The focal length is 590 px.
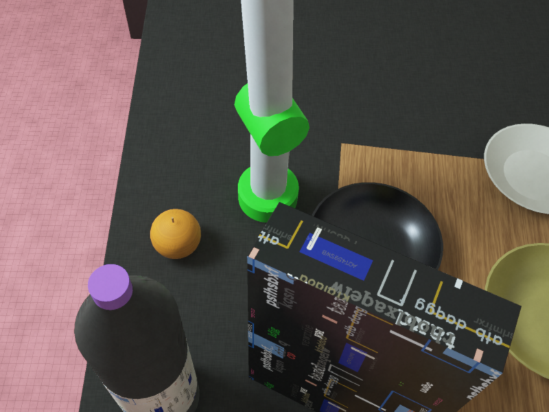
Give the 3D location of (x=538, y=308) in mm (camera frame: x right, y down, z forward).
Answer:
(343, 133, 770)

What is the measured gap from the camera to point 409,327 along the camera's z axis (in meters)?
0.421

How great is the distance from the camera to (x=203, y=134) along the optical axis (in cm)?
91.2

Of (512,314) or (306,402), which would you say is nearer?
(512,314)

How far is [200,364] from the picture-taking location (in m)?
0.720

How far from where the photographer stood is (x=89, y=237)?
1574mm

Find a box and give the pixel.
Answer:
(366, 323)

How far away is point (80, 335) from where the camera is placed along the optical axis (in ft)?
1.583

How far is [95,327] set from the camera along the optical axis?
461mm

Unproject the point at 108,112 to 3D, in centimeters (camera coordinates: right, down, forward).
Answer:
(-50.6, -28.6, 181.0)

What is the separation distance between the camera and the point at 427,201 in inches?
33.83

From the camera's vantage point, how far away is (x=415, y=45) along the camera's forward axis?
103.5 centimetres

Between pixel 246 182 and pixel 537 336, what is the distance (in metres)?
0.428

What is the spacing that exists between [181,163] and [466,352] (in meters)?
0.568

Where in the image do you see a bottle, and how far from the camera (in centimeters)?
(136, 342), 46.8 centimeters

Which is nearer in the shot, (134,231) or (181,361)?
(181,361)

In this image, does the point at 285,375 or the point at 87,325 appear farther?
the point at 285,375

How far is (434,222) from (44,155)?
4.207ft

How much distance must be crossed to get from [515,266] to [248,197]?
364mm
